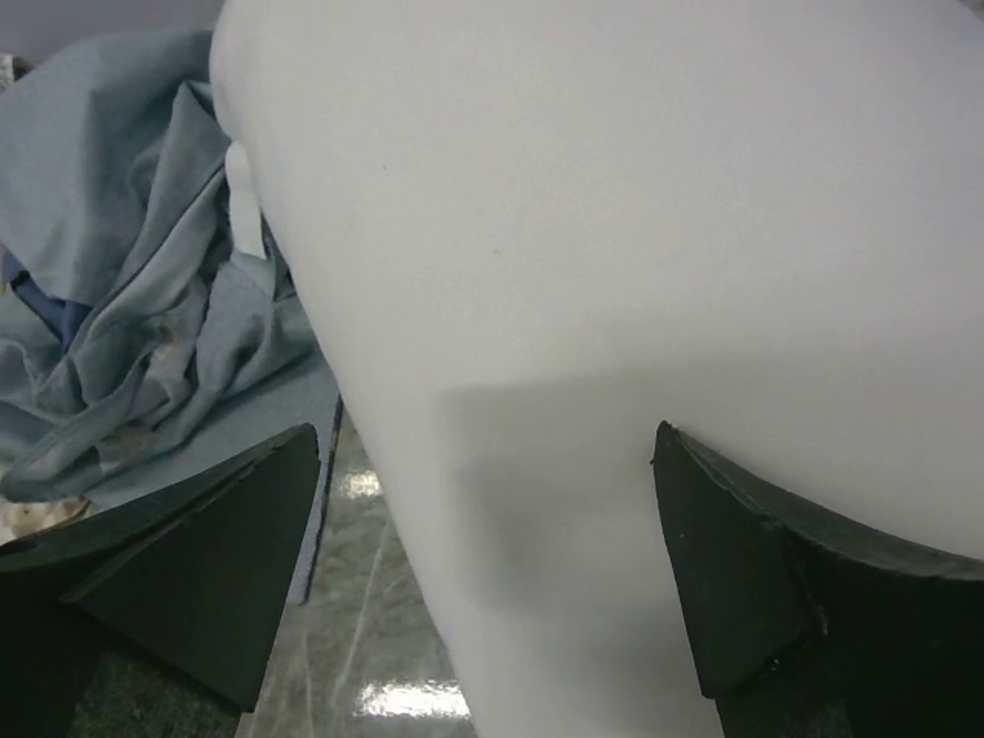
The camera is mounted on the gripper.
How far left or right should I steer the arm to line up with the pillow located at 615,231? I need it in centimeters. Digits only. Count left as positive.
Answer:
-3.6
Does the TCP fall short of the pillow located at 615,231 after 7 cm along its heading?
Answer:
no
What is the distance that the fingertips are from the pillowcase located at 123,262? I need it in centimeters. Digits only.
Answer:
39.4
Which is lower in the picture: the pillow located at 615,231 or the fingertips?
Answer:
the fingertips
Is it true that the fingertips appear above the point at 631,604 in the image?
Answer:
yes
